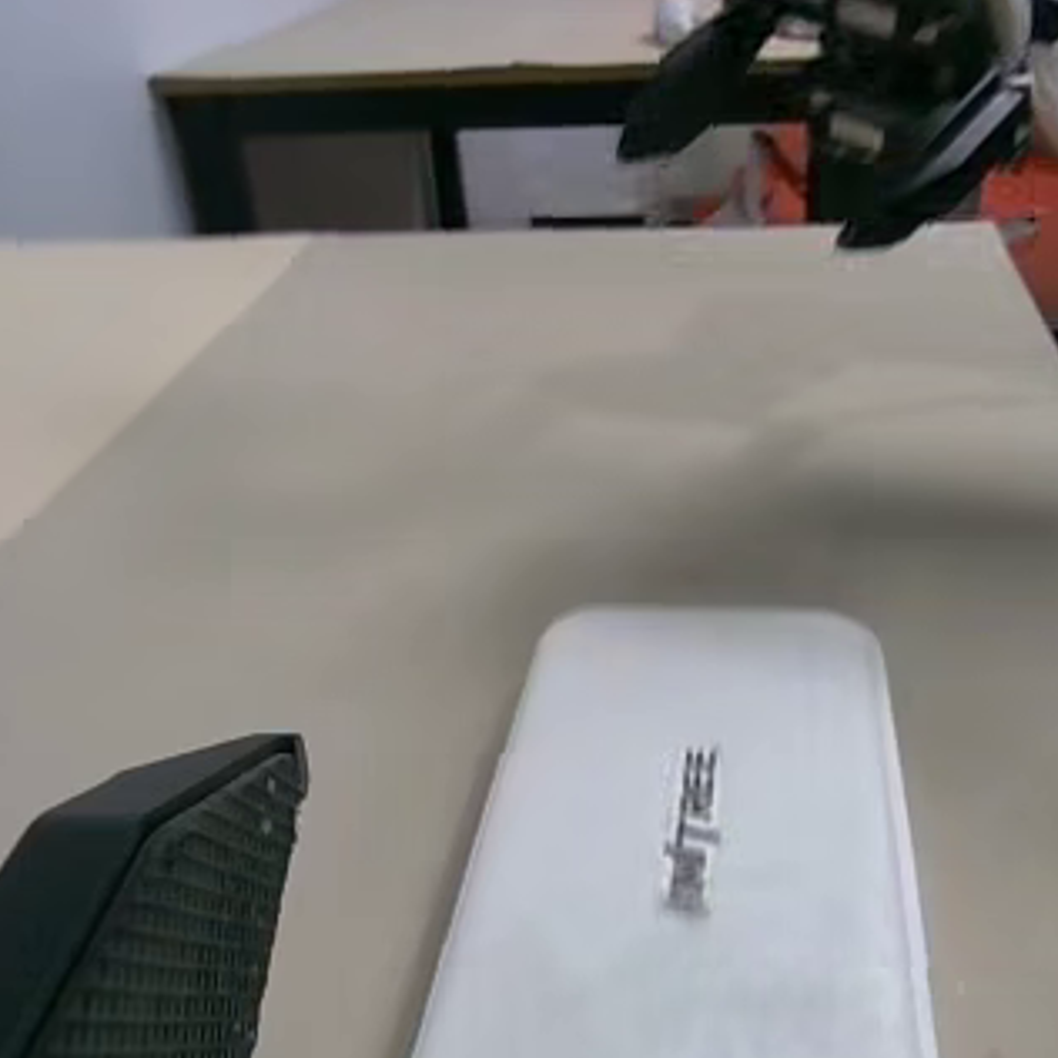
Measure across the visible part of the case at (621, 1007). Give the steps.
Actual size ≈ 8.4 cm
Endpoints: (426, 1007), (929, 1007)
Apparent size = 929 - 426 = 503 px
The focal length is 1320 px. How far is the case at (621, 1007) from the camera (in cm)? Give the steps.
Depth = focal length · actual size / apparent size = 1320 · 8.4 / 503 = 22.0 cm
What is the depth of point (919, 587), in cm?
38.8
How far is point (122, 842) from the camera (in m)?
0.074
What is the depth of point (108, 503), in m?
0.462
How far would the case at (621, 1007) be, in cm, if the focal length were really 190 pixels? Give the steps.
Depth = focal length · actual size / apparent size = 190 · 8.4 / 503 = 3.2 cm
